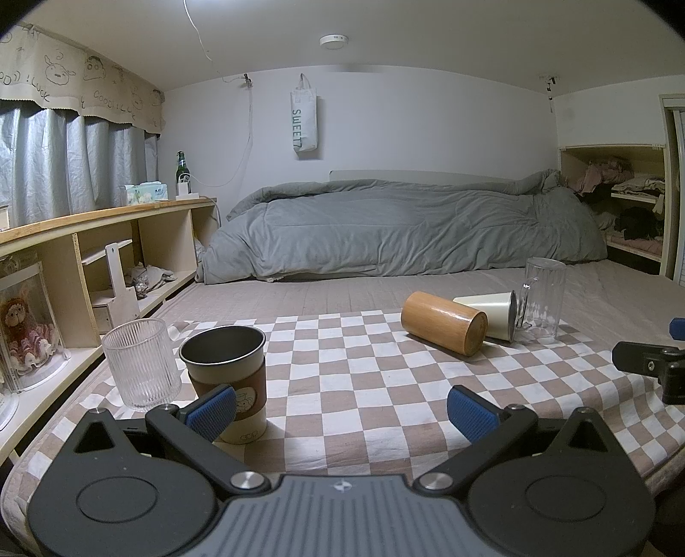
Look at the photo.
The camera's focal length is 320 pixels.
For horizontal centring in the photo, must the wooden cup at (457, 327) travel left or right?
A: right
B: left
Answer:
B
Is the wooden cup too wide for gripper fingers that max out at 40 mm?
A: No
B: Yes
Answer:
B
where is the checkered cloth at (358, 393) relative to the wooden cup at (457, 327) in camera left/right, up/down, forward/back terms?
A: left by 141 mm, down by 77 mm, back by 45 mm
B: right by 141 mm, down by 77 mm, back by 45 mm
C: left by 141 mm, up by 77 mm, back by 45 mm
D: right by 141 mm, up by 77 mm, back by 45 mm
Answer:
A
